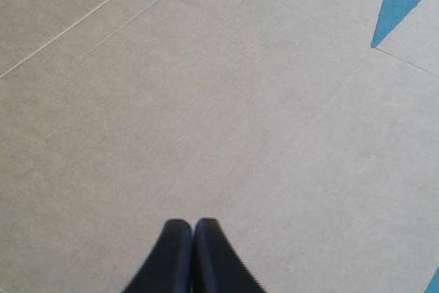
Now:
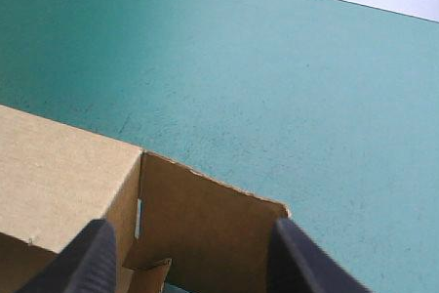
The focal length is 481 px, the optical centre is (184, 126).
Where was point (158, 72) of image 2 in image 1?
out of view
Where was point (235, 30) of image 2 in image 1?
out of view
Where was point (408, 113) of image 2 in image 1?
out of view
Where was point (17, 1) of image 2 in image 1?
out of view
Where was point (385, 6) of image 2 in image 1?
out of view
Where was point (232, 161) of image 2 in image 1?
out of view
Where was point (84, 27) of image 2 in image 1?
out of view
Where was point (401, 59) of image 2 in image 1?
out of view
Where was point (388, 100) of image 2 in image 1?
out of view
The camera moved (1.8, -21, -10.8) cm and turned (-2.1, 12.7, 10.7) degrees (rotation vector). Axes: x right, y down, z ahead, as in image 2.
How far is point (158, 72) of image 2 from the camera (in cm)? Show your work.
Match in image 1: out of view, so can't triangulate
Depth ≈ 59.4 cm
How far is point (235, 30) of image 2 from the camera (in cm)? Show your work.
Match in image 1: out of view, so can't triangulate
Depth ≈ 64.6 cm
